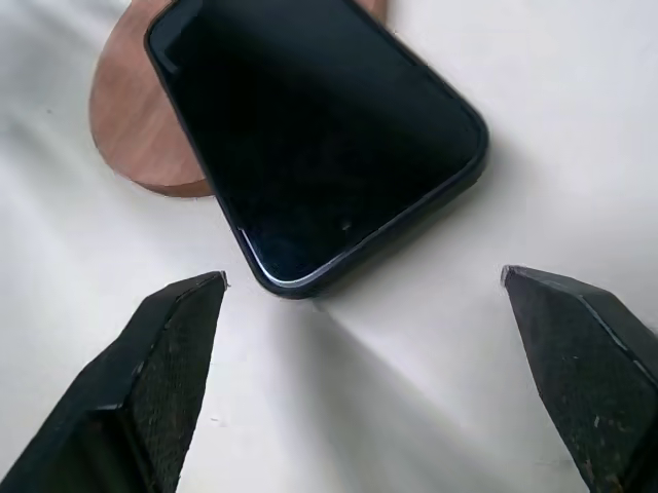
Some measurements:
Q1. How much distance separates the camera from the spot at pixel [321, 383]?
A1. 12 centimetres

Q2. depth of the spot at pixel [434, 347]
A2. 11 centimetres

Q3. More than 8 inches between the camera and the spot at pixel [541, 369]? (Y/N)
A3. N

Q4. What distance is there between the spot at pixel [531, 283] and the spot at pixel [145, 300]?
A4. 8 centimetres

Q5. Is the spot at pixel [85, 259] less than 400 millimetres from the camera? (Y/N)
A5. Y

